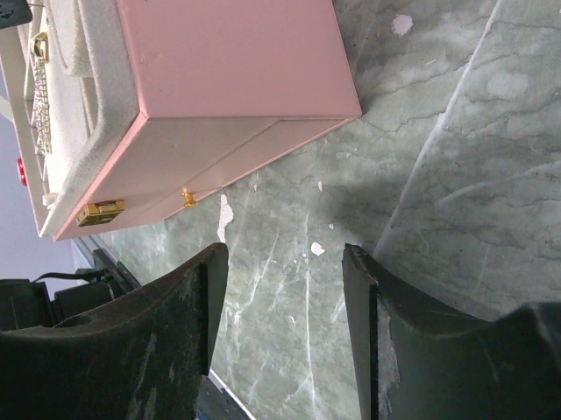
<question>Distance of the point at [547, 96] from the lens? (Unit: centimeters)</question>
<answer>The point at [547, 96] sits about 9.0 cm away.</answer>
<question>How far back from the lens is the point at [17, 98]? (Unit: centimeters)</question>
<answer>Approximately 27.2 cm.</answer>
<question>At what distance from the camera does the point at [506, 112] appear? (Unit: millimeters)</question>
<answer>I'd say 98 mm.</answer>
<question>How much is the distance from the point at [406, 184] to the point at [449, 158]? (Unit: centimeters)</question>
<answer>Approximately 1.8 cm.</answer>
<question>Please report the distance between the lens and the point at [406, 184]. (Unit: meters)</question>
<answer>About 0.127 m.</answer>
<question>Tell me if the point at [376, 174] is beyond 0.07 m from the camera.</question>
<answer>Yes</answer>
